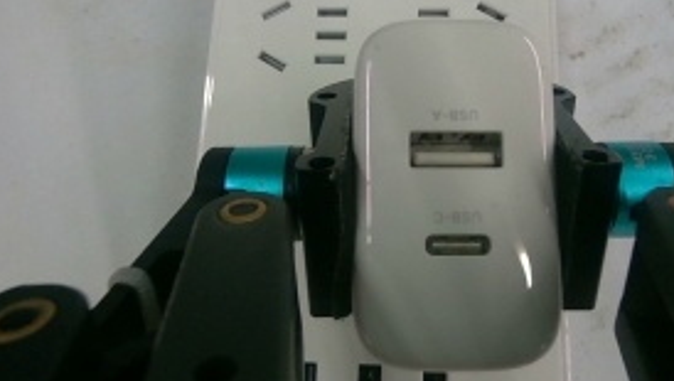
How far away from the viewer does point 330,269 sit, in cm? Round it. around 9 cm
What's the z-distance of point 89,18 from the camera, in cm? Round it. around 18 cm
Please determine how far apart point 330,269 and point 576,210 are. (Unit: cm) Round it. around 4 cm
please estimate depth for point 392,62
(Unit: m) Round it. around 0.09 m
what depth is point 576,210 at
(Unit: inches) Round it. around 3 in
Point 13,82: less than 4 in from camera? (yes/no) no
